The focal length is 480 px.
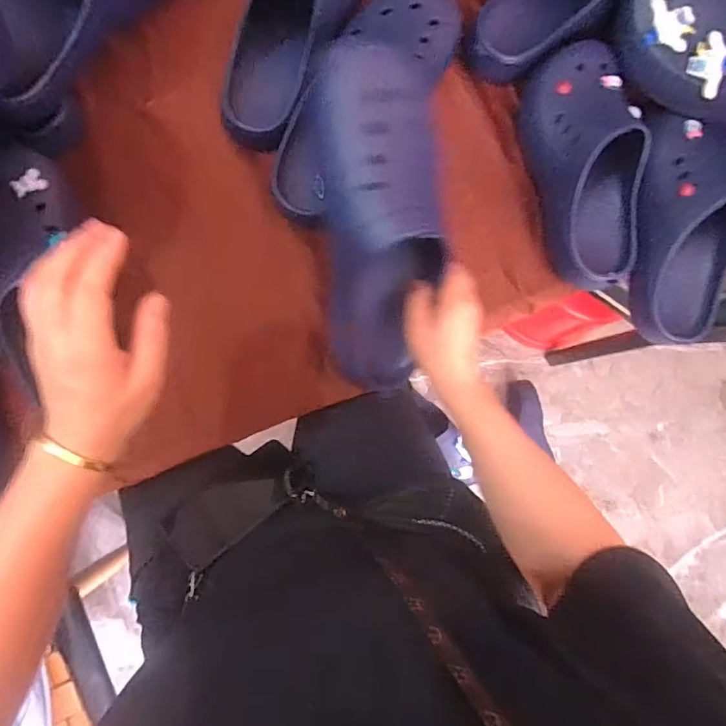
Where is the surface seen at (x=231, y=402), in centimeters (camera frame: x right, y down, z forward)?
(-14.8, 4.4, 54.7)

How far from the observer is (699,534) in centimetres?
124.6

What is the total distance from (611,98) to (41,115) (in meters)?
0.597

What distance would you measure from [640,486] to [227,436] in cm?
112.0

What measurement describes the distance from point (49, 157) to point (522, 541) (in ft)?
1.992

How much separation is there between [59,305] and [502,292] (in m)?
0.467

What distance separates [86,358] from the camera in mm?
293

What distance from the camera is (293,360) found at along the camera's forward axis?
1.828 feet

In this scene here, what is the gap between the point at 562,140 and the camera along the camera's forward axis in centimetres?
54.0

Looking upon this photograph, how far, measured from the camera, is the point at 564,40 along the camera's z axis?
564 mm

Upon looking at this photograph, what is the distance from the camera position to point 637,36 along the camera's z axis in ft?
1.768

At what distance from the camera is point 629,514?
122.1cm

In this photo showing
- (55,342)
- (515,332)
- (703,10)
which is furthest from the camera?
(515,332)

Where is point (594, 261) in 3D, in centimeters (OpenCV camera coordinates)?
(27.7, -12.2, 57.9)

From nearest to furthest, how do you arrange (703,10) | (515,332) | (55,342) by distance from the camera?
1. (55,342)
2. (703,10)
3. (515,332)

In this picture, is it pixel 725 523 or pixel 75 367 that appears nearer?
pixel 75 367

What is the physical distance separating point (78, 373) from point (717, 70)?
0.657 meters

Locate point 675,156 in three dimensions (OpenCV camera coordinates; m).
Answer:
(0.365, -0.241, 0.565)

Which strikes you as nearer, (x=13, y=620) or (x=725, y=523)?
(x=13, y=620)

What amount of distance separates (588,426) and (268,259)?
0.985m

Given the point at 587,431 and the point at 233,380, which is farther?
the point at 587,431

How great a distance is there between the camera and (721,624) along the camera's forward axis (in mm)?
1224

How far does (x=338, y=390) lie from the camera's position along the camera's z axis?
0.551 meters
